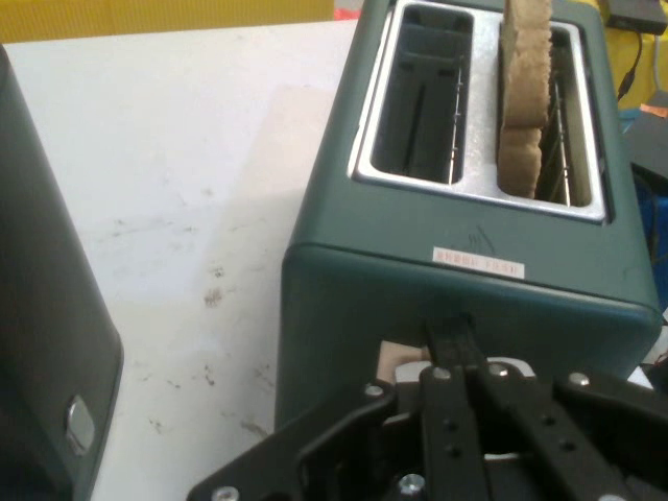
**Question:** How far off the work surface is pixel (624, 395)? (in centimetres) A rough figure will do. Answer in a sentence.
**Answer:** It's 20 cm up.

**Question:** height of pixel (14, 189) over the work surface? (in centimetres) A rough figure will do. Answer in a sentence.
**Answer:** It's 15 cm up.

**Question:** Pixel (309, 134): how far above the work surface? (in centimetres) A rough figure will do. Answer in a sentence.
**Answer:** It's 0 cm up.

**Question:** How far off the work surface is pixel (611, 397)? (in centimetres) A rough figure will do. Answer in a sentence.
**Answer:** It's 20 cm up.

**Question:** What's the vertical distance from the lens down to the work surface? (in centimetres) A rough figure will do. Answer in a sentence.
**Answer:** The camera is at 31 cm.

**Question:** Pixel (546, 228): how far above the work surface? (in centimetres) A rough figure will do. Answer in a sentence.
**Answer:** It's 16 cm up.

